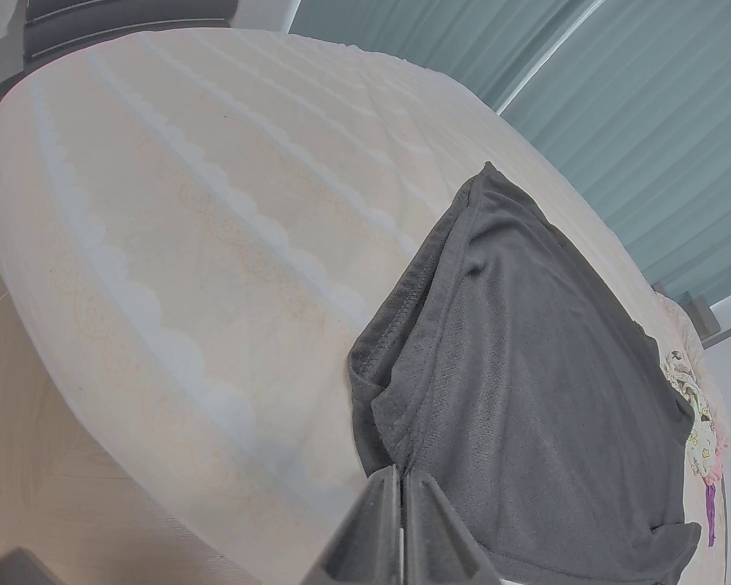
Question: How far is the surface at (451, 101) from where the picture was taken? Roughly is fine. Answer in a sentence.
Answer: Relative to the camera, the surface at (451, 101) sits at a depth of 0.65 metres.

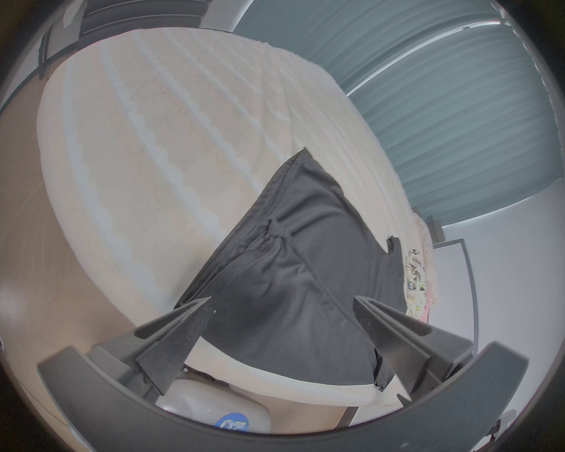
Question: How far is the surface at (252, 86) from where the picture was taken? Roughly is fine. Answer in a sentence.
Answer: Relative to the camera, the surface at (252, 86) sits at a depth of 0.24 metres.

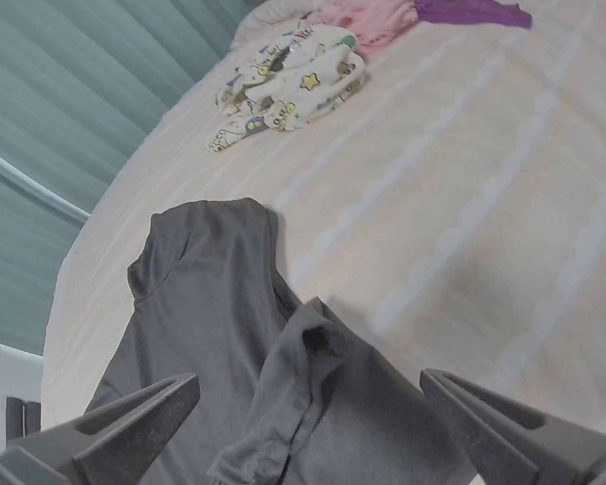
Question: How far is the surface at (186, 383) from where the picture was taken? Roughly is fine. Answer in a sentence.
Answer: Relative to the camera, the surface at (186, 383) sits at a depth of 0.08 metres.

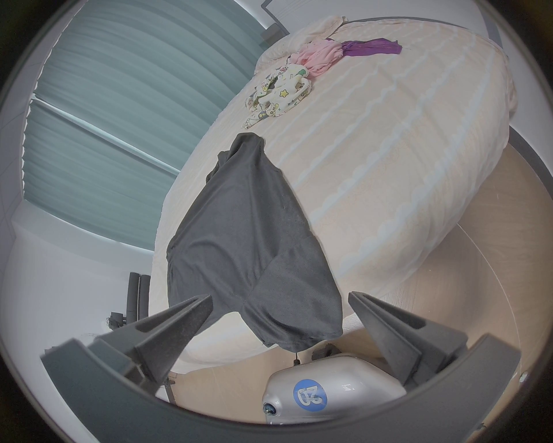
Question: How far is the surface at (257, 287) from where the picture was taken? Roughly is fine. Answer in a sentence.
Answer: Relative to the camera, the surface at (257, 287) sits at a depth of 0.22 metres.

